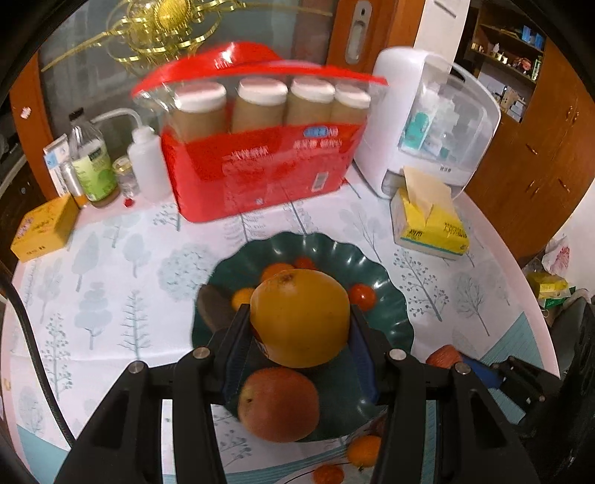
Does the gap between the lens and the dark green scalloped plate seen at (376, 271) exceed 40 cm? no
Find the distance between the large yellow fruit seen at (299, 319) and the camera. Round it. 9 cm
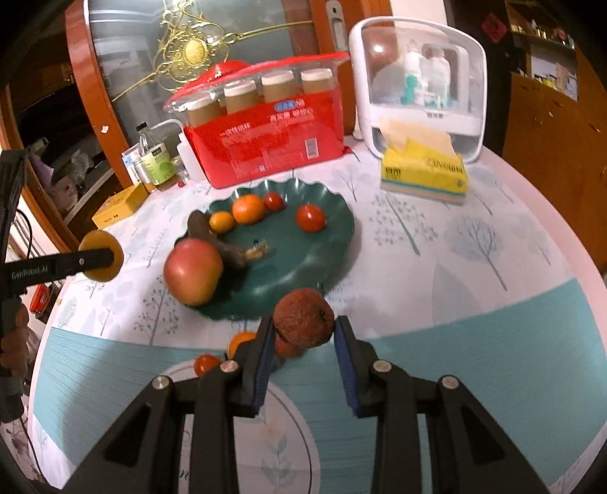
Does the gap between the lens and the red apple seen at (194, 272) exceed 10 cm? yes
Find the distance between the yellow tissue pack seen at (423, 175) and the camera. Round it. 28 cm
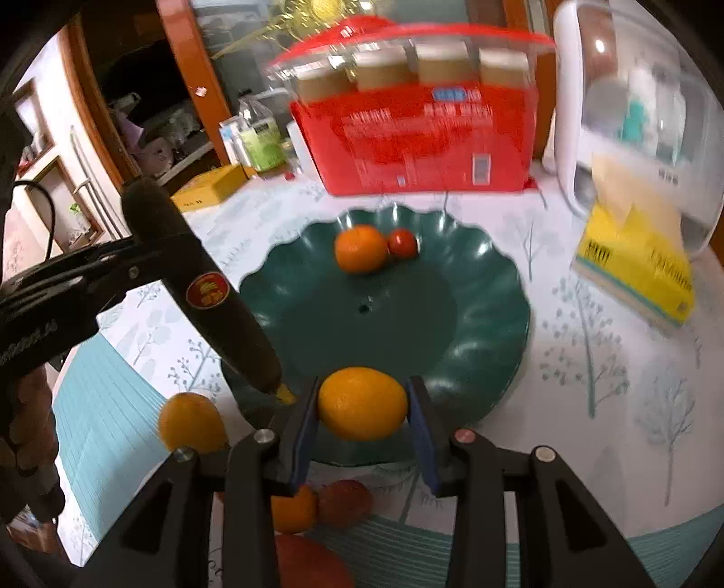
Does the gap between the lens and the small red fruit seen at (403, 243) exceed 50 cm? no
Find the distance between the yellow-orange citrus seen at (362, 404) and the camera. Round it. 10 cm
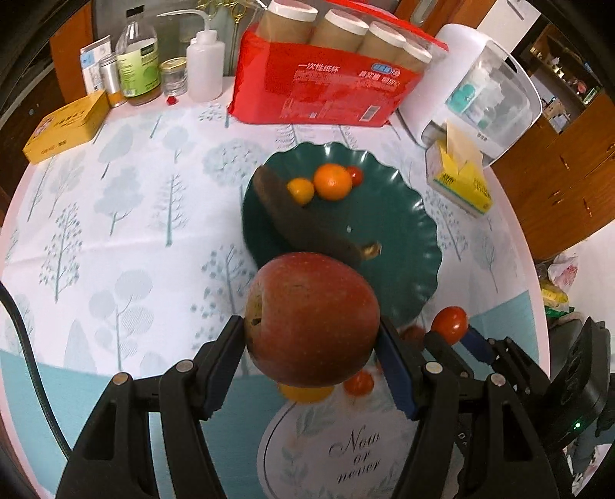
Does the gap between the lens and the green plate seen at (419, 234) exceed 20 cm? yes
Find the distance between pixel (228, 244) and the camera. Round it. 23 cm
